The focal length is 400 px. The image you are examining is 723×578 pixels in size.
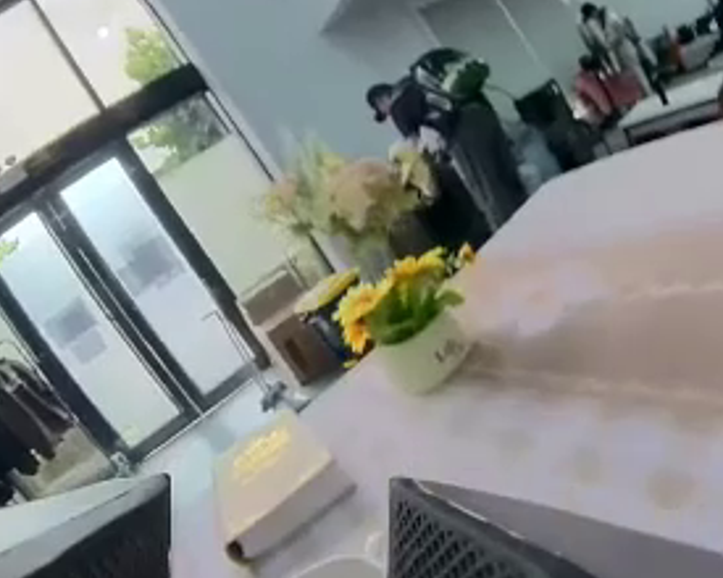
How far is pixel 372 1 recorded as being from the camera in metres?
3.483

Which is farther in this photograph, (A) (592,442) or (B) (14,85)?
(B) (14,85)

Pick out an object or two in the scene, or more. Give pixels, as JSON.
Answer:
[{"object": "checked table", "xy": [648, 337]}]

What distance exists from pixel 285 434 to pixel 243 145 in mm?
3259

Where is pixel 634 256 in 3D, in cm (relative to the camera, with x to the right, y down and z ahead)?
(36.3, -4.2, 49.4)

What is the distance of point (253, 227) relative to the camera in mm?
3302

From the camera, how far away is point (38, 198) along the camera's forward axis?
248.5cm

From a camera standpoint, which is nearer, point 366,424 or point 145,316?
point 366,424

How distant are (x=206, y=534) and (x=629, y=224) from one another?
750 mm

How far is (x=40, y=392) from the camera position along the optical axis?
2236 millimetres

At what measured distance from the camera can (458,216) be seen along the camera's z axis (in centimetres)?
294.0

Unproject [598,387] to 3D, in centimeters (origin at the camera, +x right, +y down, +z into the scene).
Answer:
(22.3, 9.0, 35.3)

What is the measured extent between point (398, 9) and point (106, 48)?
2.858 metres

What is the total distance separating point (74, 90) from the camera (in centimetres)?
262.4

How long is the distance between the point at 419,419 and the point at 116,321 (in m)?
3.072

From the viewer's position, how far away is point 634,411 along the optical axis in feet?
0.996

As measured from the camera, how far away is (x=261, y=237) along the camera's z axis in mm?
3331

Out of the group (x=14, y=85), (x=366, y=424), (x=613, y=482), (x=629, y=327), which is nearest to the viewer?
(x=613, y=482)
